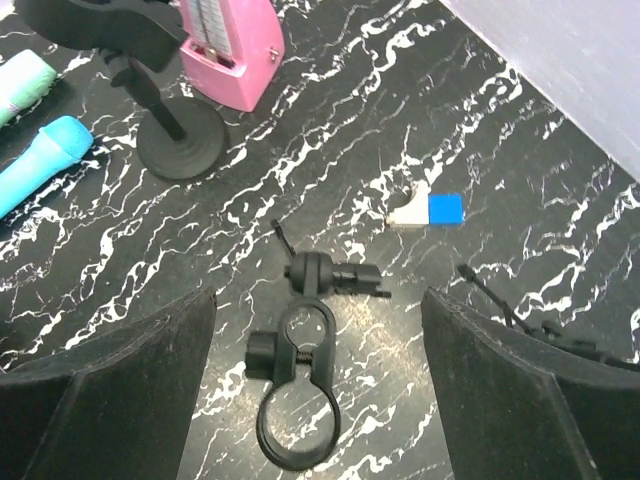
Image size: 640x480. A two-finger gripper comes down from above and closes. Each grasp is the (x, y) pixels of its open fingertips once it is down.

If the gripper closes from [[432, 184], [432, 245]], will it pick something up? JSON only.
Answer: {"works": true}

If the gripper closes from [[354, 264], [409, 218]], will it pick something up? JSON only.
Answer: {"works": false, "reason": "finger_hits_object"}

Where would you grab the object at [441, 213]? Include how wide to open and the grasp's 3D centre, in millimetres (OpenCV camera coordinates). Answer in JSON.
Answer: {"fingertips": [[418, 178], [420, 235]], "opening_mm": 70, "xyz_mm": [119, -44, 469]}

